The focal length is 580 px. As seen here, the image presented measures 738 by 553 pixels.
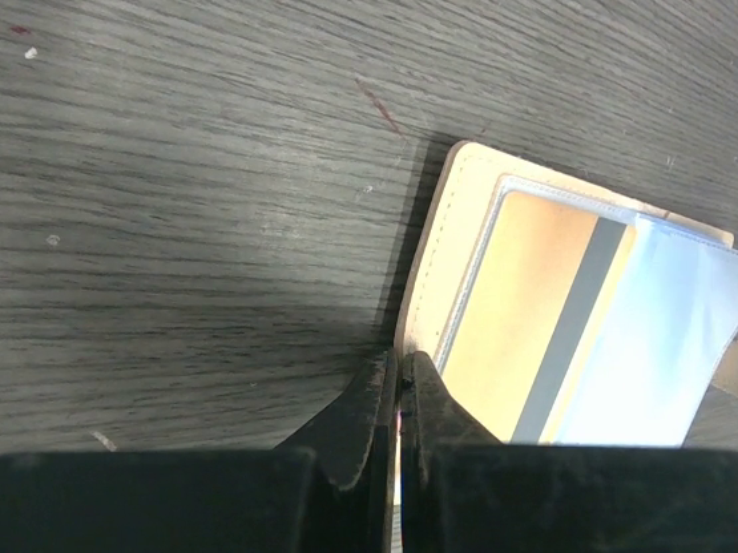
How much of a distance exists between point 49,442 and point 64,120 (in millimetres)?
60

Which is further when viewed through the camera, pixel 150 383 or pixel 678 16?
pixel 678 16

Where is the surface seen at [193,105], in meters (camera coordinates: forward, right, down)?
(0.108, -0.032, -0.031)

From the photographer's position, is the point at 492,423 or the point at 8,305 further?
the point at 492,423

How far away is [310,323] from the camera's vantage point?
136 mm

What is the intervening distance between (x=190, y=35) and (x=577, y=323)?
0.139 meters

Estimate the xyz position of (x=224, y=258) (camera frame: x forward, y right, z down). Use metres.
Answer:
(0.120, -0.029, -0.004)

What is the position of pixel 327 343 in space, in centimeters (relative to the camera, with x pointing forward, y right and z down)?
(14.0, -1.0, 1.6)

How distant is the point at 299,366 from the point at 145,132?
2.43 inches

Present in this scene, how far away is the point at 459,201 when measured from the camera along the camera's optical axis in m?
0.142

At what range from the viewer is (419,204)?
14.2 centimetres

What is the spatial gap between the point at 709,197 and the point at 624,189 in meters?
0.055

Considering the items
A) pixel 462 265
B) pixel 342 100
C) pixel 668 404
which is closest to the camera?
pixel 342 100

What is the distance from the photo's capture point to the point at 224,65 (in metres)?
0.109

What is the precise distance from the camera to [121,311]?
4.43 inches

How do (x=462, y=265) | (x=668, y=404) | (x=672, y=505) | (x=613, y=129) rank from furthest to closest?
(x=668, y=404)
(x=613, y=129)
(x=462, y=265)
(x=672, y=505)

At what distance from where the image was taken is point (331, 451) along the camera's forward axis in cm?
8.1

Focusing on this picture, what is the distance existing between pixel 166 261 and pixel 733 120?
0.667 feet

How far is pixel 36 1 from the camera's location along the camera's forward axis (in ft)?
0.303

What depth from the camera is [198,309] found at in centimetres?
12.0

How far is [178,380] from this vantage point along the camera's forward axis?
0.123m

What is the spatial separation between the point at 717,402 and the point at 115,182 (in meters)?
0.289
